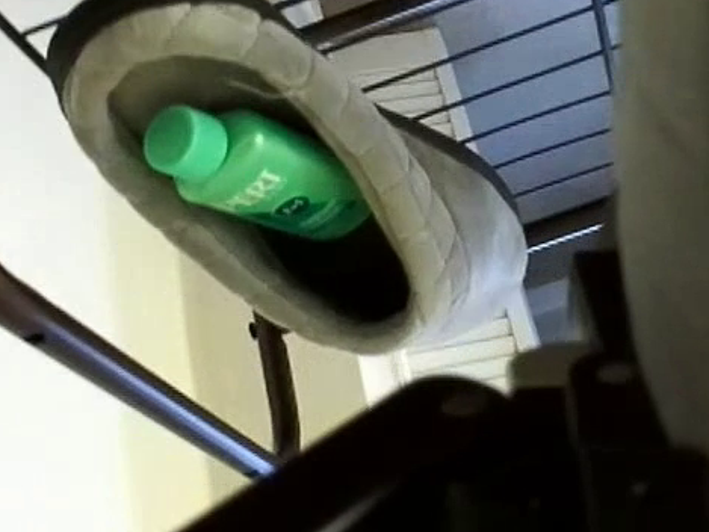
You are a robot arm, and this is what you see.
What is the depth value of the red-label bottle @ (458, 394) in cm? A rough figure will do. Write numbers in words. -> Can't see any red-label bottle.
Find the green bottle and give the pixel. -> (272, 176)
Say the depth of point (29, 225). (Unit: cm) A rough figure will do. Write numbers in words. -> One hundred eight centimetres.
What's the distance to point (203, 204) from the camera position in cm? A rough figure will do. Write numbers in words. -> Thirty-nine centimetres.
